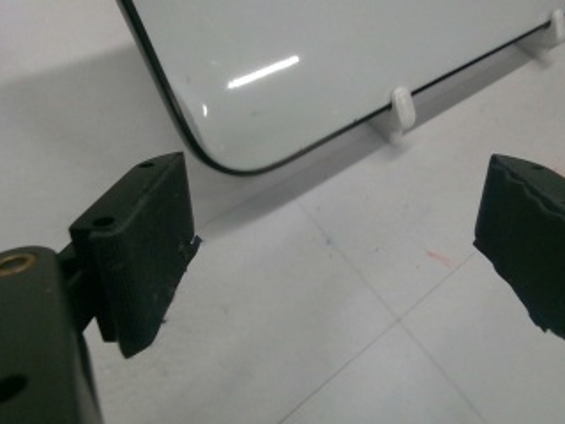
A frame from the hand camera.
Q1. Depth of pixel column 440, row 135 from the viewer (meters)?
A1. around 0.236m

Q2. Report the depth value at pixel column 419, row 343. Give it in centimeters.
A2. around 16.9cm

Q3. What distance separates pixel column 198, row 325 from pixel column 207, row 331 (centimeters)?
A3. around 0.5cm

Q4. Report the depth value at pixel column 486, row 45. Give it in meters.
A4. around 0.237m

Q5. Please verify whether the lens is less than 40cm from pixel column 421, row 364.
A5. yep

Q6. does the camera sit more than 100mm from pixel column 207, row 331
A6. yep

